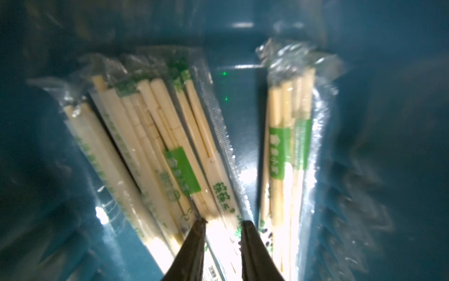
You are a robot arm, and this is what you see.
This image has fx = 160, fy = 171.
gripper has to go left to reach the paired disposable chopsticks at (155, 135)? -> Yes
Please report the up or down distance, in the wrist camera image, between the gripper's pointing line and the paired disposable chopsticks at (155, 135). No need to be exact. Tell me briefly. -> Should be 2 inches up.
How far back from the lens is the paired disposable chopsticks at (155, 135)? No need to be exact. Tell me briefly. -> Roughly 3 inches from the viewpoint.
